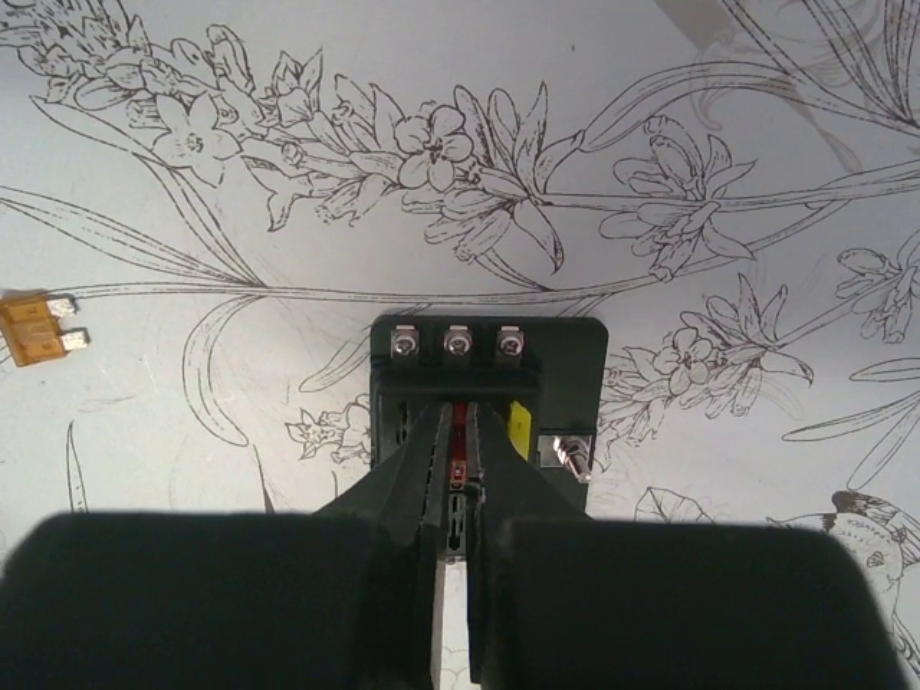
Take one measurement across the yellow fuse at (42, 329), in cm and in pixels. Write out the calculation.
Physical size ≈ 1.8 cm
Endpoints: (35, 295), (49, 359)
Apparent size = √((49 − 35)² + (359 − 295)²) = 66 px
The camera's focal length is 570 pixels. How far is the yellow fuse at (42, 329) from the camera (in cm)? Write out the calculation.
Depth = focal length × physical size ÷ apparent size = 570 × 1.8 ÷ 66 = 15.5 cm
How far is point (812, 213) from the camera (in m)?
0.167
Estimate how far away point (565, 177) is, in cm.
15.7
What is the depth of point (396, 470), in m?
0.095
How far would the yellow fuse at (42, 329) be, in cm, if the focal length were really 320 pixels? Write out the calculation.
Depth = focal length × physical size ÷ apparent size = 320 × 1.8 ÷ 66 = 8.7 cm
